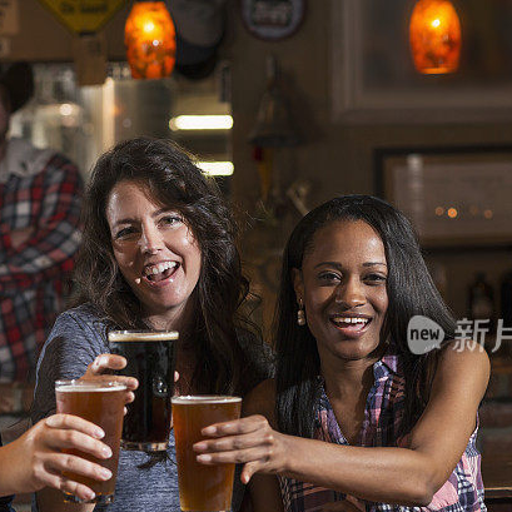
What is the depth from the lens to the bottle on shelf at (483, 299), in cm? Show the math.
Edge pixels: (481, 272), (481, 319)
True span across the line of sight: about 21.7 cm
Span in the image = 319 - 272 = 47 px
Focal length: about 1150 px
Depth = focal length * true span / span in the image = 1150 * 21.7 / 47 = 531.0 cm
